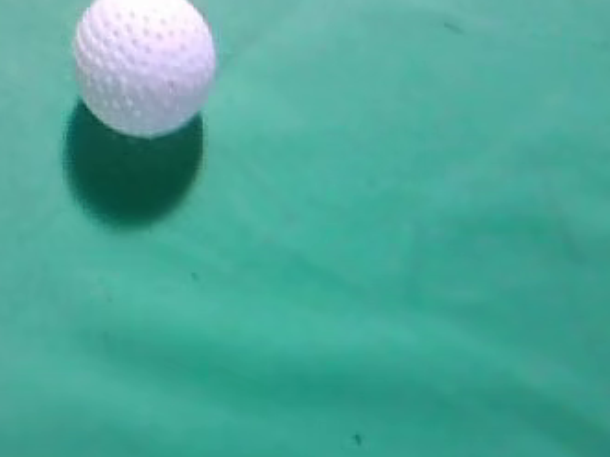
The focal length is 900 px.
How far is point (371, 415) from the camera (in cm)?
25.2
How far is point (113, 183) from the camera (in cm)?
26.4
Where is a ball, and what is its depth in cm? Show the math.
Position in the image: (144, 54)
Opposite edges: (76, 59), (214, 59)
Size in pixels = 214 − 76 = 138 px
Physical size ≈ 3.6 cm
Depth = focal length × physical size / size in pixels = 900 × 3.6 / 138 = 23.5 cm
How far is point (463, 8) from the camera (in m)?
0.287
